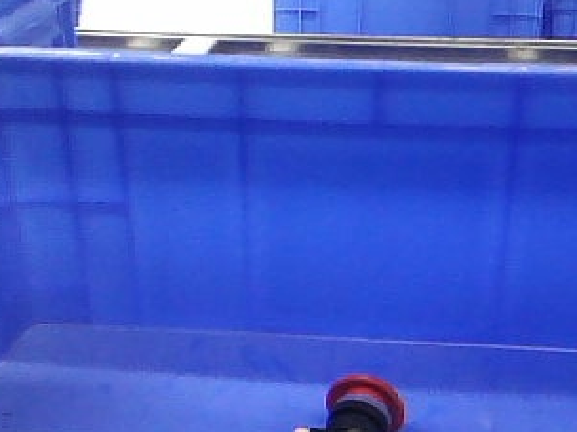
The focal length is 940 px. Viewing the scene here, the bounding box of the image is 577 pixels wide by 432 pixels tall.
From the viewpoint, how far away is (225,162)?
1.621 feet

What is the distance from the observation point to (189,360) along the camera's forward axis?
20.25 inches

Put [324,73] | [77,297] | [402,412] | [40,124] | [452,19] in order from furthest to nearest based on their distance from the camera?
[452,19], [77,297], [40,124], [324,73], [402,412]

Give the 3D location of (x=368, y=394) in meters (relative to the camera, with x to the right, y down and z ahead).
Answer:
(0.038, 0.084, 0.436)

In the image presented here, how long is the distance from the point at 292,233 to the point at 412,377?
10.1cm

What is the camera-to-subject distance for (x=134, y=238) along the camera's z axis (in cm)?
52.0

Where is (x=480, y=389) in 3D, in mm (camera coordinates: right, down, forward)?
(101, 91, 485)

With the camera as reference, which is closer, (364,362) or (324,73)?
(324,73)

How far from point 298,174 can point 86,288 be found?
14.2 cm

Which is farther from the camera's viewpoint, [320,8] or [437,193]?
[320,8]

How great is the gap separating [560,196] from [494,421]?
120 millimetres

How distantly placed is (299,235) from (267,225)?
0.060ft

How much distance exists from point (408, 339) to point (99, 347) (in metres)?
0.17

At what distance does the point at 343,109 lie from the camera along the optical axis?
0.47m

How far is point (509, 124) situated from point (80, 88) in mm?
218

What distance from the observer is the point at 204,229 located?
0.51 m

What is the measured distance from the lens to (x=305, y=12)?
1516mm

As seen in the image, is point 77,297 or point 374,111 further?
point 77,297

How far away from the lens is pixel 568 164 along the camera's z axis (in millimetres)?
471

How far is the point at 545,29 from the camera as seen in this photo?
1.79 meters

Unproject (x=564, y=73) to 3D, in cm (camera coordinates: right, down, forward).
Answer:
(13.4, -6.9, 45.6)

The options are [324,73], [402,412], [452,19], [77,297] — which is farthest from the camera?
[452,19]

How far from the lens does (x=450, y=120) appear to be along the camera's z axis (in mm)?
470
